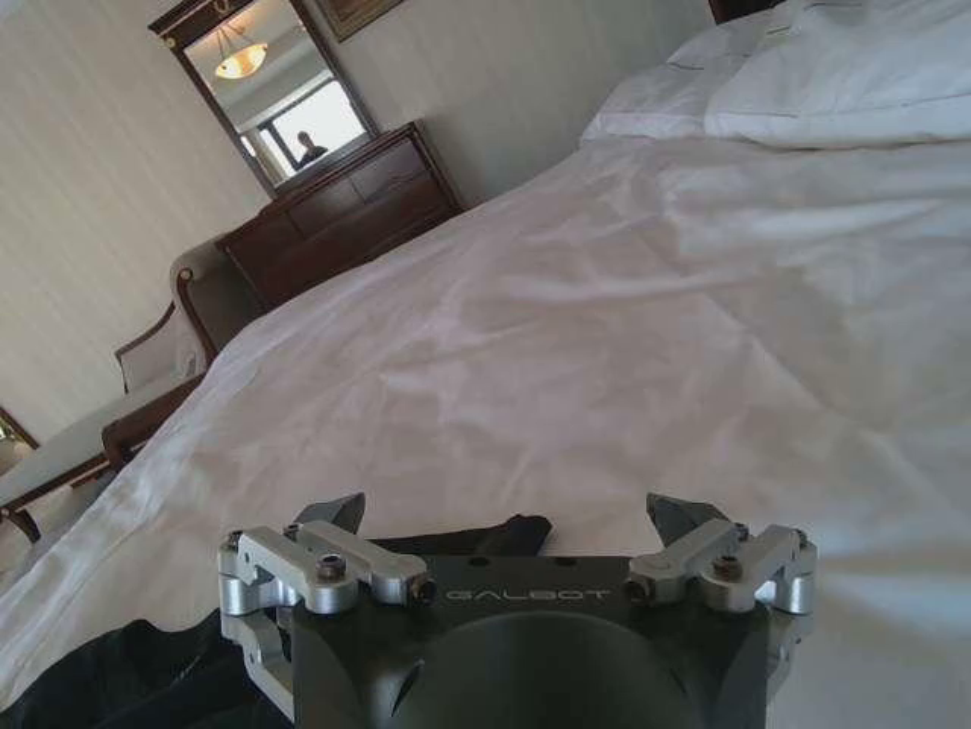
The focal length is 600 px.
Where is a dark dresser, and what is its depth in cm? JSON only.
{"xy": [386, 193], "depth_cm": 289.3}
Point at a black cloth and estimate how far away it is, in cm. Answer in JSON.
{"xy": [143, 676], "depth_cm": 41.6}
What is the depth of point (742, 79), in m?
0.780
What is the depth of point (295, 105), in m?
3.126
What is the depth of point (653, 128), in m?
1.071
